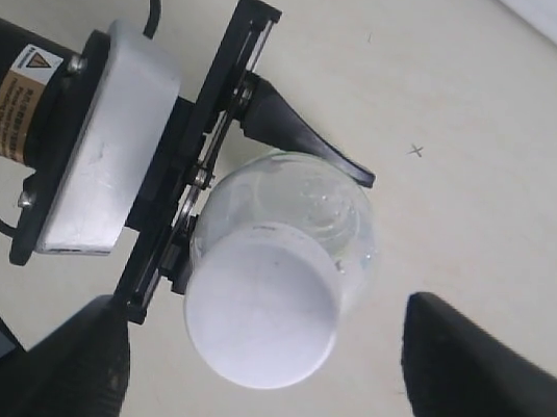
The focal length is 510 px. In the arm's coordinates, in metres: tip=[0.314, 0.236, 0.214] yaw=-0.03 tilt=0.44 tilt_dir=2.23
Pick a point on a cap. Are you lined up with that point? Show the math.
Cap: at (260, 318)
Going straight down, the gripper lands at: (275, 325)
Offset right in the image: about -0.004 m
Offset up in the image: about 0.002 m
Image right, in the arm's axes = (cos(yaw), sin(yaw)) = (cos(-0.03), sin(-0.03)) = (1.000, -0.030)
Image up, in the arm's axes = (-sin(yaw), cos(yaw)) = (0.030, 1.000)
Move = offset right * image right + offset up * image up = -0.004 * (1.000, -0.030) + 0.002 * (0.030, 1.000) = (-0.004, 0.002) m
Target = tip + move = (0.314, 0.236) + (-0.004, 0.002) = (0.310, 0.238) m
Distance to move = sqrt((-0.004)^2 + 0.002^2) = 0.004 m
Lined up (within 0.02 m)? 0.004 < 0.02, so yes
